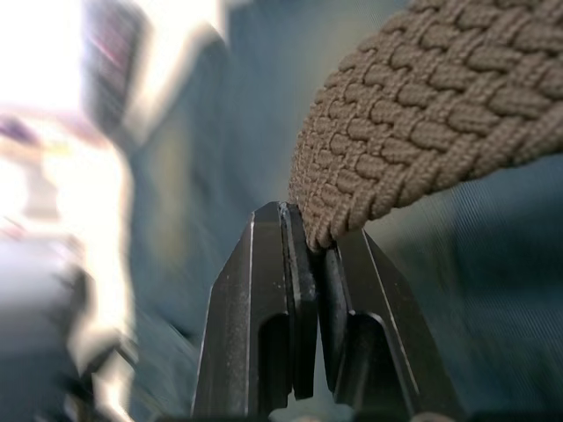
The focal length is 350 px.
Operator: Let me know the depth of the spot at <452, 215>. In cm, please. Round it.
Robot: ~15 centimetres
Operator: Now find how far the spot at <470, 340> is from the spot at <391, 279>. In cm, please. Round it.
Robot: ~11 centimetres
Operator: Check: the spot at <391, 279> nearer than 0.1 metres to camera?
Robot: yes
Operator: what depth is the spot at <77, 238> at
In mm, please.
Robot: ~655 millimetres
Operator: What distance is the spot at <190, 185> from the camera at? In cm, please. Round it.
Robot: ~36 centimetres
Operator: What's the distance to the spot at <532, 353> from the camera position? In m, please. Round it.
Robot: ~0.13 metres
